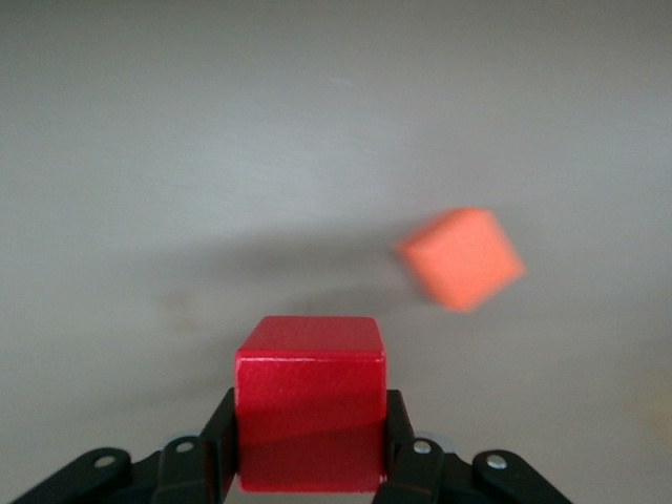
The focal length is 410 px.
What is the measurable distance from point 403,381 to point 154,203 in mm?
223

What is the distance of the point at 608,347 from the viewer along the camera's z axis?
328mm

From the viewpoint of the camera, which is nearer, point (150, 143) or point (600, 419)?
point (150, 143)

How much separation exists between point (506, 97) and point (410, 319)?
179 mm

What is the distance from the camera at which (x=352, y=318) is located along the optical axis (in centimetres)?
18.2

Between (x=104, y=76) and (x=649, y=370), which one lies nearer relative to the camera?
(x=104, y=76)

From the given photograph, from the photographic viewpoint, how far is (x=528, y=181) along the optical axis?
30.5cm

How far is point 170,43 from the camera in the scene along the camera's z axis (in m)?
0.27

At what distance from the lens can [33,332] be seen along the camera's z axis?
0.909 ft

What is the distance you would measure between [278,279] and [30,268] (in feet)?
0.55

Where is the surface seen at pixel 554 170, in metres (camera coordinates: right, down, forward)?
(0.163, -0.065, 0.306)

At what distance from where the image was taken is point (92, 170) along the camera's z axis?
0.27 meters

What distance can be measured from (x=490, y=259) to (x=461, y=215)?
1.39 inches

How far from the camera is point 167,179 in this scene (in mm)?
276

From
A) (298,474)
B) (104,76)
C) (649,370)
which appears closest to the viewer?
(298,474)

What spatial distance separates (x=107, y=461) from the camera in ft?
0.34

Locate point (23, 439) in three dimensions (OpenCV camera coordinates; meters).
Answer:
(-0.222, 0.129, 0.285)
